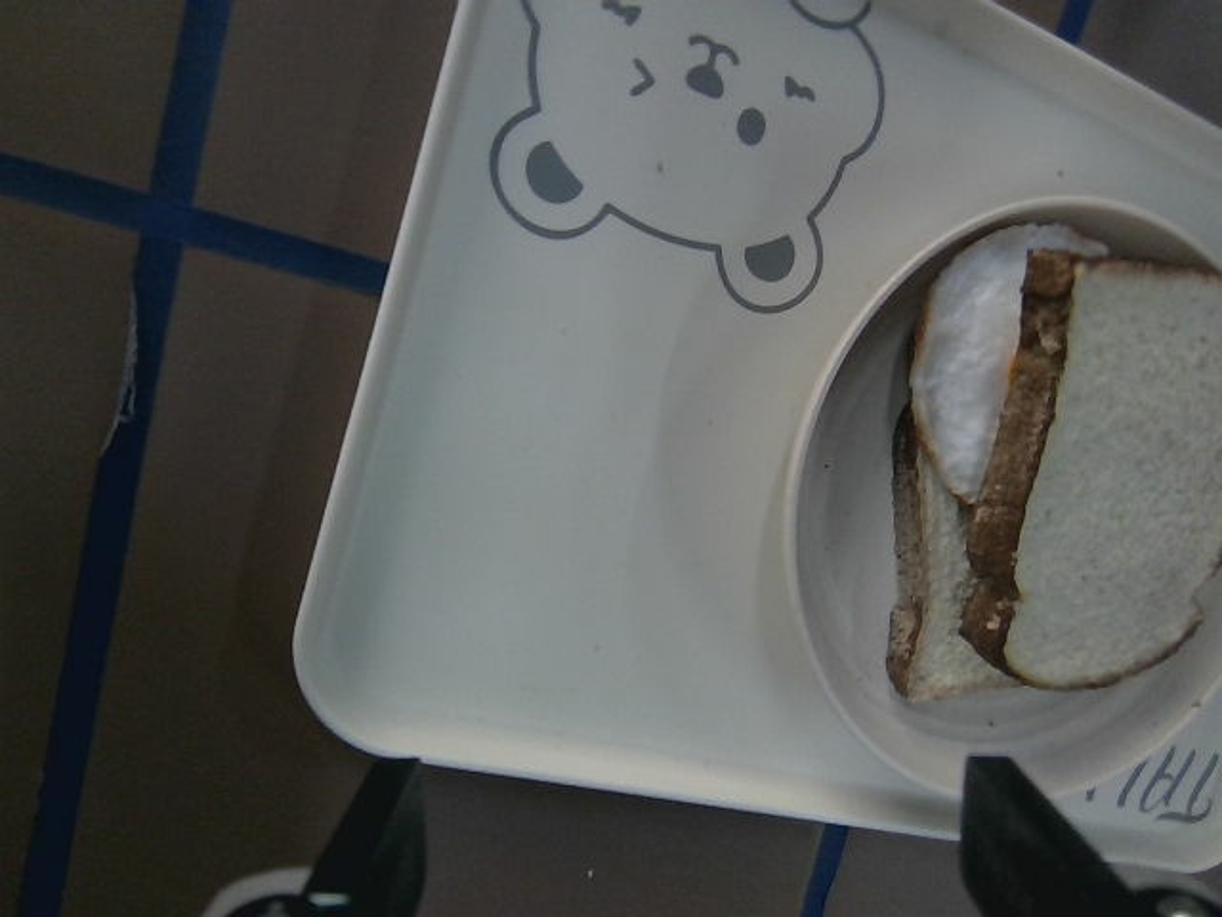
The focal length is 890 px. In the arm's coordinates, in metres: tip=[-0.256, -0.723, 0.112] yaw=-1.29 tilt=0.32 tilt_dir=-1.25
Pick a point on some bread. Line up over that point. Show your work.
Bread: pixel (1096, 514)
Going straight down, the gripper lands at: (547, 623)
Gap right in the picture ≈ 0.159 m
Gap up in the picture ≈ 0.028 m
Picture right, in the arm's axes = (cos(yaw), sin(yaw)) = (cos(-1.29), sin(-1.29)) = (0.277, -0.961)
Picture up, in the arm's axes = (-sin(yaw), cos(yaw)) = (0.961, 0.277)
Move = gap right × picture right + gap up × picture up = 0.159 × (0.277, -0.961) + 0.028 × (0.961, 0.277) = (0.071, -0.145) m
Target = tip + move = (-0.256, -0.723) + (0.071, -0.145) = (-0.185, -0.868) m
Distance to move = √(0.071² + (-0.145)²) = 0.161 m
Lined up already (within 0.02 m)? 0.161 ≥ 0.02, so no
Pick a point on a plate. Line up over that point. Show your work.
Plate: pixel (1072, 740)
Going straight down, the gripper lands at: (547, 623)
Gap right in the picture ≈ 0.200 m
Gap up in the picture ≈ -0.067 m
Picture right, in the arm's axes = (cos(yaw), sin(yaw)) = (cos(-1.29), sin(-1.29)) = (0.277, -0.961)
Picture up, in the arm's axes = (-sin(yaw), cos(yaw)) = (0.961, 0.277)
Move = gap right × picture right + gap up × picture up = 0.200 × (0.277, -0.961) + (-0.067) × (0.961, 0.277) = (-0.009, -0.211) m
Target = tip + move = (-0.256, -0.723) + (-0.009, -0.211) = (-0.265, -0.934) m
Distance to move = √((-0.009)² + (-0.211)²) = 0.211 m
Lined up already (within 0.02 m)? 0.211 ≥ 0.02, so no
